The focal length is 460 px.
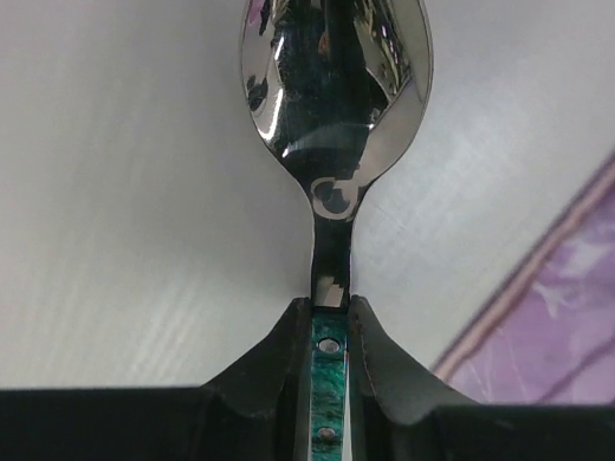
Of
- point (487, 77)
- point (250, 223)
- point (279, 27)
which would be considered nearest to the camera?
point (279, 27)

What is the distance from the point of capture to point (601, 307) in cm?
16.0

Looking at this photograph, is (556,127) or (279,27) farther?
(556,127)

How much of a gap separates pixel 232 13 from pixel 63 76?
0.045m

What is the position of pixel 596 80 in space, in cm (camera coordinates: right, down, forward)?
(7.6, -3.9, 11.9)

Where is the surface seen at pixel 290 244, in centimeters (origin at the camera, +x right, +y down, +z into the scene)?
(-0.5, 0.4, 14.3)

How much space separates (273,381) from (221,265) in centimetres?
7.0

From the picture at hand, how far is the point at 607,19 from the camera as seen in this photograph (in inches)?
4.39

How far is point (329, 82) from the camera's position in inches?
3.97

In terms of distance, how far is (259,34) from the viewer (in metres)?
0.099

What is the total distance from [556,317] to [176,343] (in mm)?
137

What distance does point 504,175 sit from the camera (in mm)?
132

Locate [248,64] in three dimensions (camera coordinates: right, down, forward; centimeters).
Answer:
(-1.3, -3.6, 10.1)

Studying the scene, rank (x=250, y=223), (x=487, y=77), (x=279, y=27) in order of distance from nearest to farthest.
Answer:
1. (x=279, y=27)
2. (x=487, y=77)
3. (x=250, y=223)

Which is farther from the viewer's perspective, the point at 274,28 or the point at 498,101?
the point at 498,101

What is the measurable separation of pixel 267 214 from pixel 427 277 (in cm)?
5.7

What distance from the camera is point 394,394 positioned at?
73mm

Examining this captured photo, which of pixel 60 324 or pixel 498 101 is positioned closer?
pixel 498 101

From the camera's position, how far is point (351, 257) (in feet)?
0.477

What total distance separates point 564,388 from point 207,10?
189 millimetres

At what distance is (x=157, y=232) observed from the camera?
0.457ft

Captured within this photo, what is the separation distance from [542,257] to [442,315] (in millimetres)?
38

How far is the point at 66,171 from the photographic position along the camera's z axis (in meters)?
0.129
